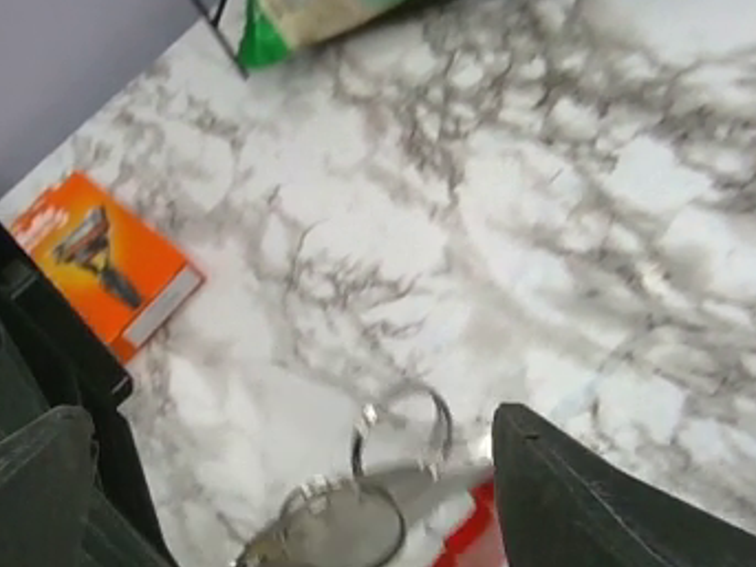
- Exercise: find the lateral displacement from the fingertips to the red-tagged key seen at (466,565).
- right 4.2cm
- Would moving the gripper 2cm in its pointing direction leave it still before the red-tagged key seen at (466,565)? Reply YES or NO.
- NO
